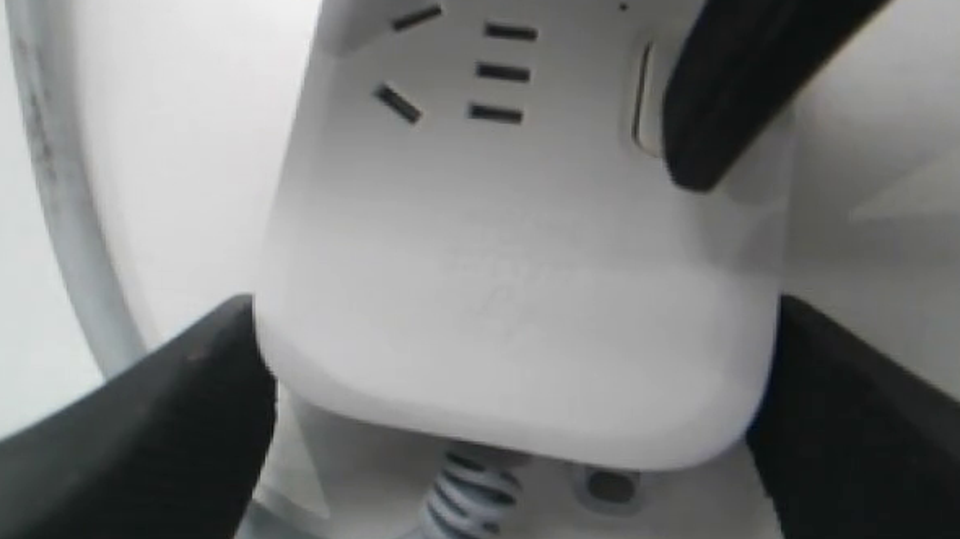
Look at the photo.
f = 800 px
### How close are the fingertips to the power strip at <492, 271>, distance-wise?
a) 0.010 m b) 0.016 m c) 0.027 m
c

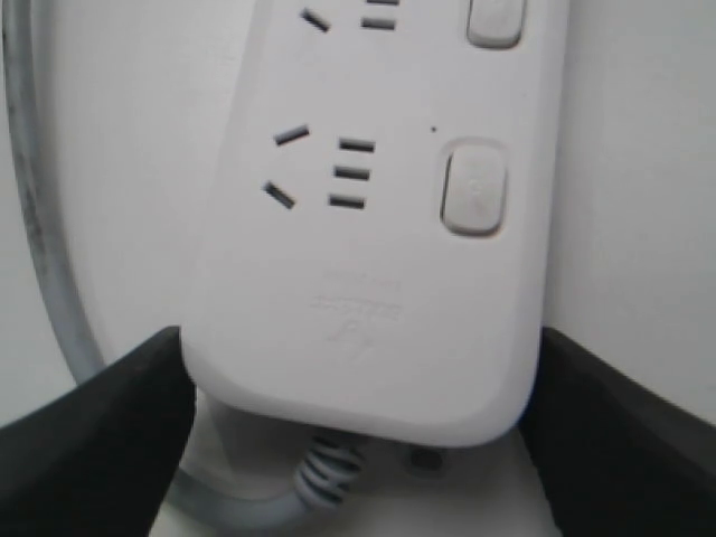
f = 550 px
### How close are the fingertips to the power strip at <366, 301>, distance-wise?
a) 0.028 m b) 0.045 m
a

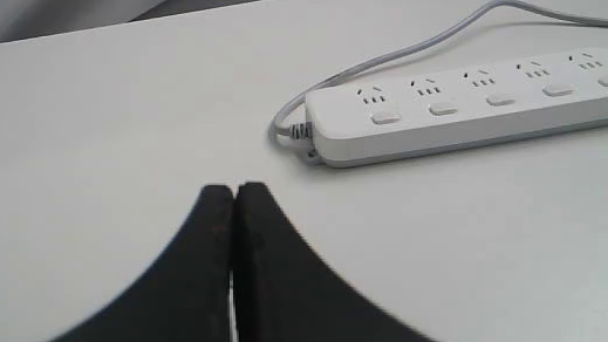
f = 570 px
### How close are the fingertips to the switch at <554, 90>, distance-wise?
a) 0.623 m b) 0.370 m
b

